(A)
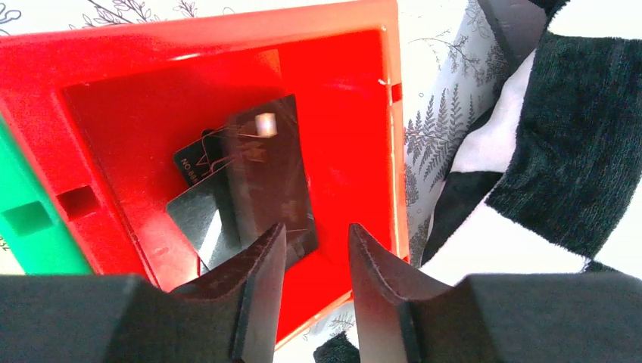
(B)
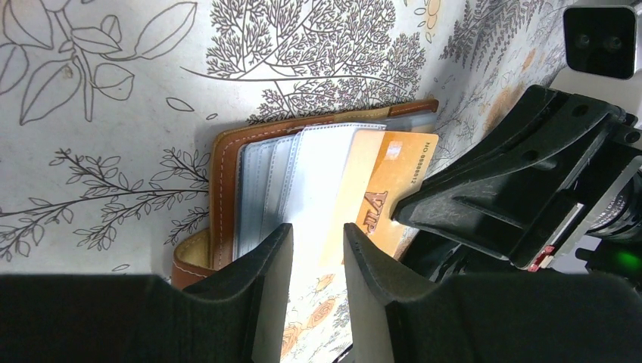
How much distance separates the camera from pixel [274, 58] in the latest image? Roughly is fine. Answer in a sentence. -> It's 11 centimetres away.
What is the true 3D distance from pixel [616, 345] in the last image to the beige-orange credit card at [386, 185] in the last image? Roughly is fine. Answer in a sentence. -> My estimate is 15 centimetres.
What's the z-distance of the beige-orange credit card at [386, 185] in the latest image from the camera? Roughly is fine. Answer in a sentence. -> It's about 18 centimetres away.
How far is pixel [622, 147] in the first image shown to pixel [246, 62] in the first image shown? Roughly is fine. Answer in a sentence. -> That's roughly 22 centimetres.
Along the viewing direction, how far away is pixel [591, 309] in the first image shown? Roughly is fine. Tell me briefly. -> Somewhere near 3 centimetres.
